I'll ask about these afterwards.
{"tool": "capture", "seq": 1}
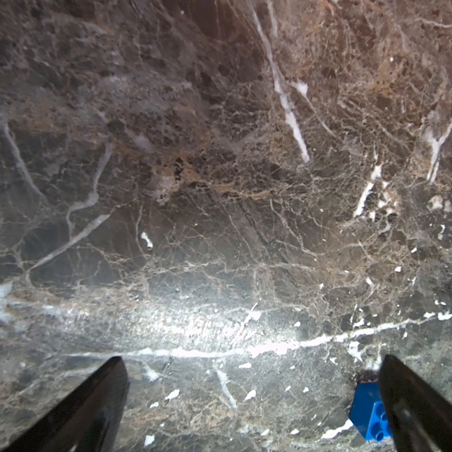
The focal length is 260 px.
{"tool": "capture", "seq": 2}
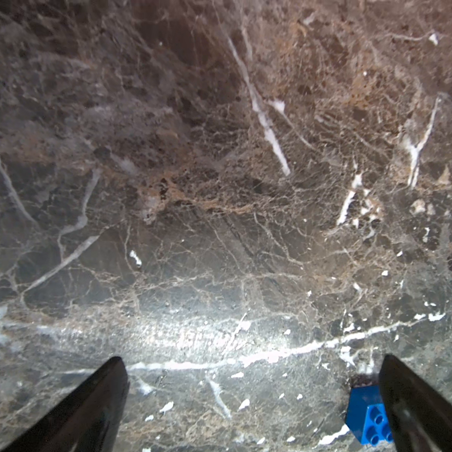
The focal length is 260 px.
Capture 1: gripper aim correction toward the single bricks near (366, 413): right 9.1 cm / down 12.8 cm
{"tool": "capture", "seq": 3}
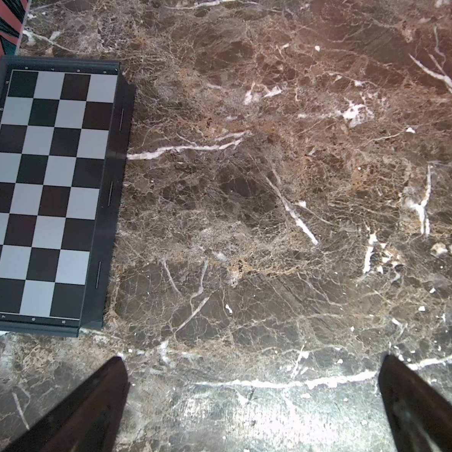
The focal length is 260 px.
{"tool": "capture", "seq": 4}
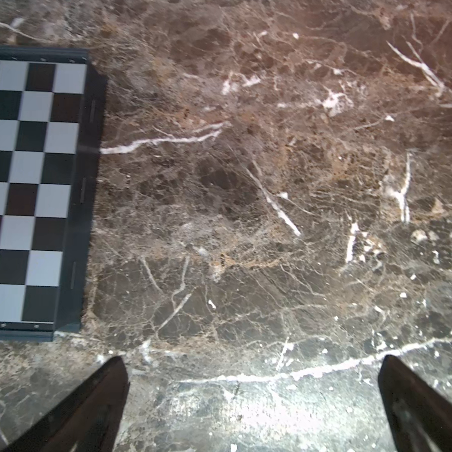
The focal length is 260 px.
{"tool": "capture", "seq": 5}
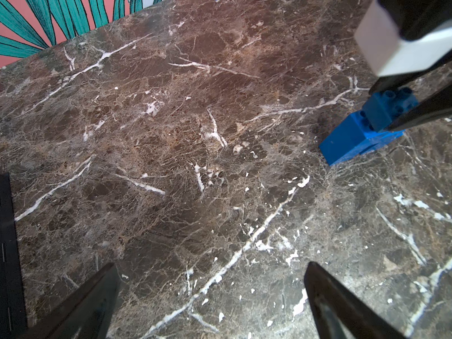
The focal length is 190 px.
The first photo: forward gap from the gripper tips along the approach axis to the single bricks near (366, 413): 5.5 cm
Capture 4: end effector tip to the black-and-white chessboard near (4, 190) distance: 26.5 cm
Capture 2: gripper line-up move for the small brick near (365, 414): right 8.9 cm / down 12.9 cm
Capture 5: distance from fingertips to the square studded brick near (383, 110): 19.8 cm
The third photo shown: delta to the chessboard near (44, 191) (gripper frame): left 19.4 cm / up 0.3 cm / forward 16.6 cm
